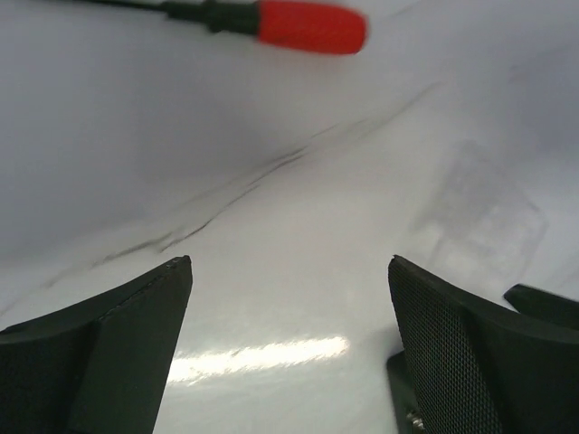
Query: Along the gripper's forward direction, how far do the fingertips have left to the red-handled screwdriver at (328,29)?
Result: 97 mm
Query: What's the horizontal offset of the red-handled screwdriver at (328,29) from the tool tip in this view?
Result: Right 25 mm
